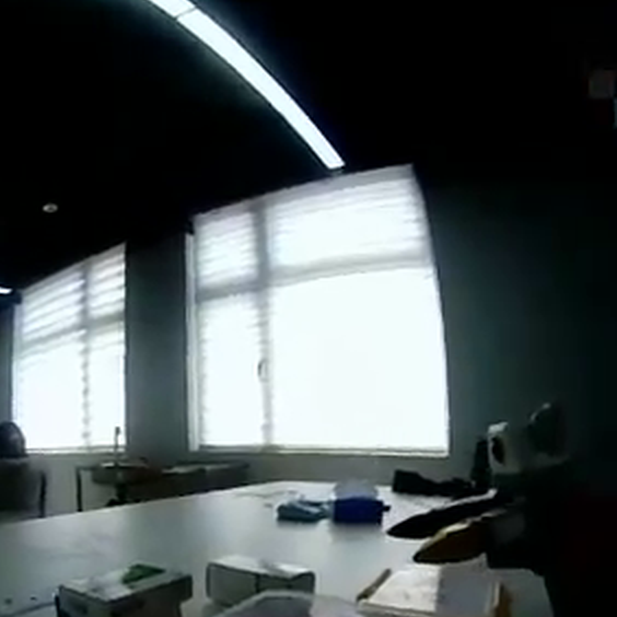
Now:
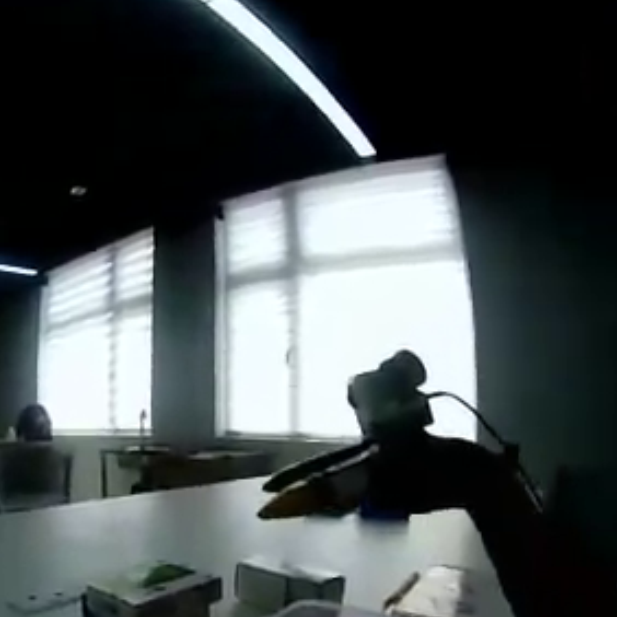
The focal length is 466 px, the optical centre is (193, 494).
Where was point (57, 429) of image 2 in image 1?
[32, 447]
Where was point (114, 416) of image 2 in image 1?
[88, 432]
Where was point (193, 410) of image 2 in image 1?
[167, 425]
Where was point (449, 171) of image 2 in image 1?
[417, 180]
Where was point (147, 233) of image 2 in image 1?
[119, 249]
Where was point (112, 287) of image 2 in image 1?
[84, 305]
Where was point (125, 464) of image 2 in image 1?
[100, 481]
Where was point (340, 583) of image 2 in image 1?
[310, 578]
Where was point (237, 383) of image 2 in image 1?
[210, 397]
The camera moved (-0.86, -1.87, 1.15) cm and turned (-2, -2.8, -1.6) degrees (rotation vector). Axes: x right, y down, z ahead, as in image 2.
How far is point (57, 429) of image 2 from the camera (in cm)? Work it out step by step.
Match in image 1: (32, 447)
Lens distortion: too large to triangulate
Depth ~ 485.9 cm
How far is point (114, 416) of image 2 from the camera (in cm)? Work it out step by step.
Match in image 1: (88, 432)
Lens distortion: small
With the camera's turn undone = (88, 432) rotated by (2, 2.8, 1.6) degrees = (113, 413)
Disparity in y = 413 - 416 = -3 px, too small to triangulate
Depth ~ 421.5 cm
